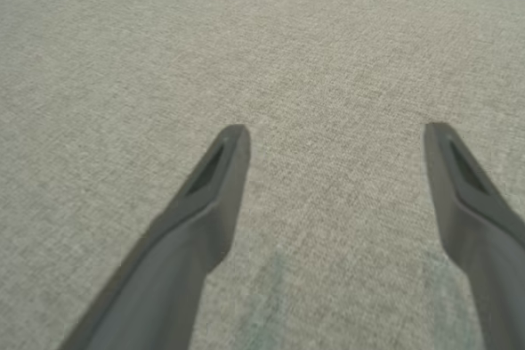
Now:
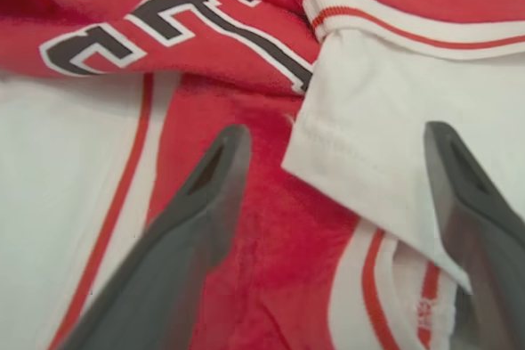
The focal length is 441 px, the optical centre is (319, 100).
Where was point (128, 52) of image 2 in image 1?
moved
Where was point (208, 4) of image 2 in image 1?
moved
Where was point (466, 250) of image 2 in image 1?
on the gripper
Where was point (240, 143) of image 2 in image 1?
on the gripper
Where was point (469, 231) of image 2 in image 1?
on the gripper
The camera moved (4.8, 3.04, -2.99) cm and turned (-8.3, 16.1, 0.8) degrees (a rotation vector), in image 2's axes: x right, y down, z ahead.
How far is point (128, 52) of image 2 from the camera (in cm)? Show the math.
Match in image 1: it moved, so can't triangulate
Estimated depth: about 13.4 cm
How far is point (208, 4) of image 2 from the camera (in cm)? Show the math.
Match in image 1: it moved, so can't triangulate
Estimated depth: about 14.7 cm
